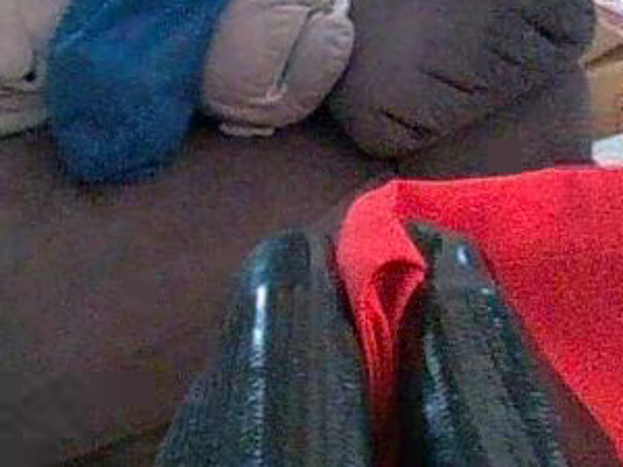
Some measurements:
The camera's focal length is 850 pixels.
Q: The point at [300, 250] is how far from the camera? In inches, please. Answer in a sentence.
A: From where the picture was taken, the point at [300, 250] is about 3.1in away.
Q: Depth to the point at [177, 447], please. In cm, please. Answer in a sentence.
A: The estimated depth of the point at [177, 447] from the camera is 6.5cm.
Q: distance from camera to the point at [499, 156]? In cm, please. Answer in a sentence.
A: The point at [499, 156] lies at roughly 82.3cm from the camera.
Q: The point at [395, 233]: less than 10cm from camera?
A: yes
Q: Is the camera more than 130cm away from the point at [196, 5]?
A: no
